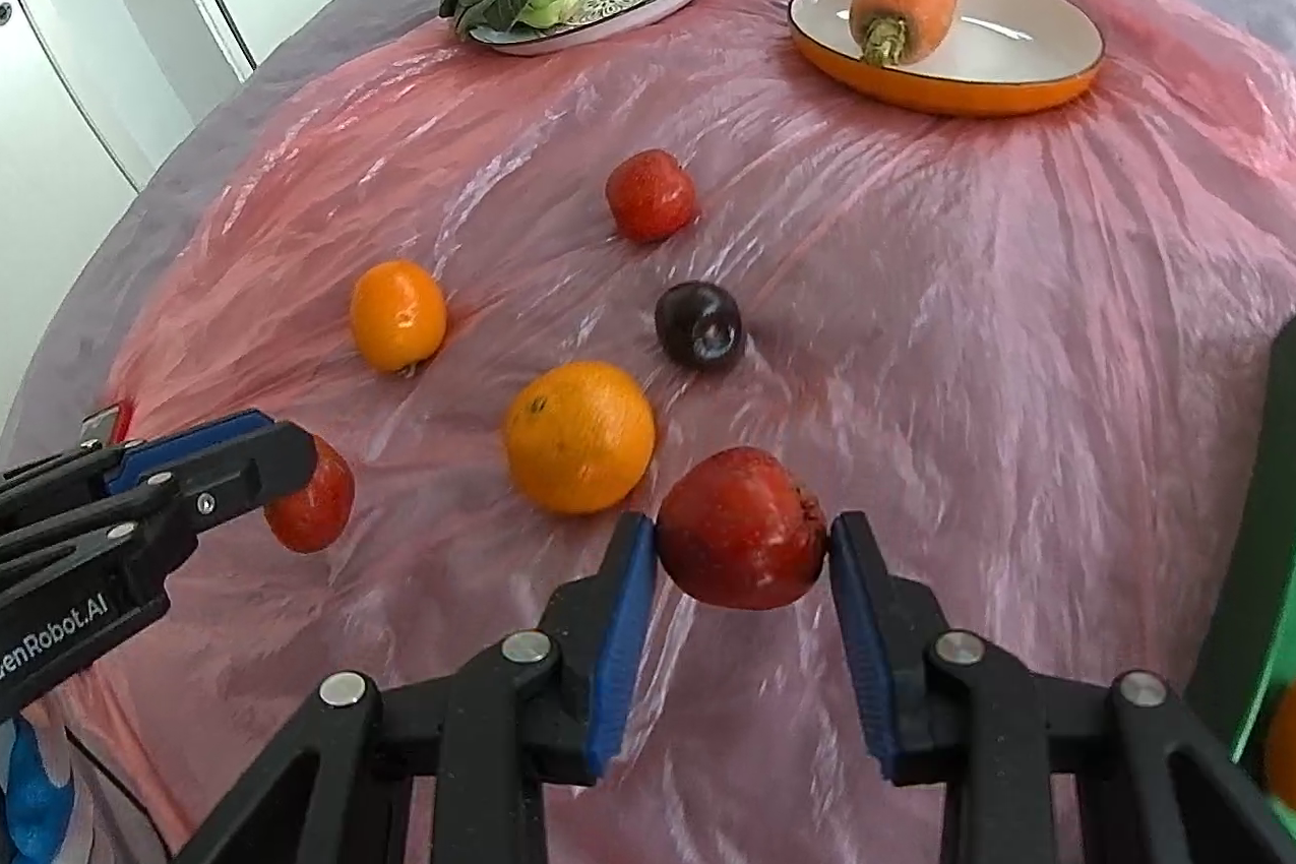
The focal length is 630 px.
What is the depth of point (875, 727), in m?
0.073
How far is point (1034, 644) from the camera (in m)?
0.133
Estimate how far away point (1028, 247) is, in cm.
19.7
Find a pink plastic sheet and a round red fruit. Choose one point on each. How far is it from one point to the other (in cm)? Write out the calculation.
Pink plastic sheet: at (964, 314), depth: about 18.6 cm
Round red fruit: at (742, 499), depth: about 11.2 cm
Gap across the image: about 8.0 cm
Depth gap = 18.6 - 11.2 = 7.4 cm
Straight-line distance = sqrt(gap across the image^2 + depth gap^2) = sqrt(8.0^2 + 7.4^2) = 10.9 cm
